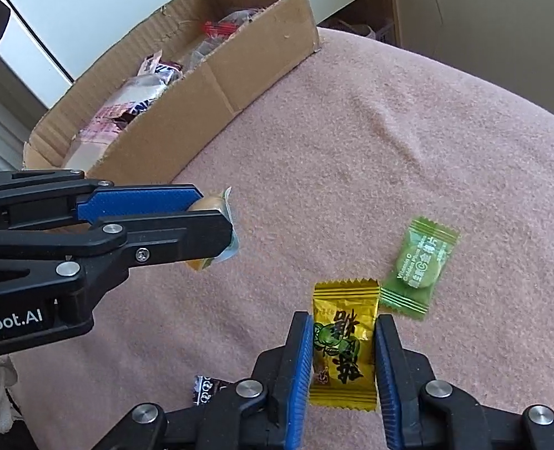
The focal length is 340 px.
1. Pixel <288, 192> and the pink fleece cloth seen at <530, 197>: distance? Answer in a sentence.
The straight-line distance between pixel <288, 192> and the pink fleece cloth seen at <530, 197> is 13.8 centimetres.
2. Say the depth of the pink fleece cloth seen at <530, 197>. Answer in a sentence.
The pink fleece cloth seen at <530, 197> appears at a camera distance of 14.6 centimetres.
3. what is distance between pixel <309, 77> and pixel <280, 227>
Answer in a sentence.
The distance of pixel <309, 77> from pixel <280, 227> is about 12.7 centimetres.
4. distance from camera to pixel <280, 227>? Answer in a sentence.
Pixel <280, 227> sits 19.2 centimetres from the camera.
5. Give the depth of pixel <288, 192> relative to the camera. Answer in a sentence.
Relative to the camera, pixel <288, 192> sits at a depth of 20.1 centimetres.
6. What's the range from the camera to pixel <318, 132>? Answer in a sentence.
Pixel <318, 132> sits 21.5 centimetres from the camera.
7. Pixel <462, 134> vs pixel <309, 77>, which is nearer the lens? Answer in a sentence.
For pixel <462, 134> versus pixel <309, 77>, closer to the camera is pixel <462, 134>.
8. does the camera sit more than 10 centimetres from pixel <155, 318>
Yes
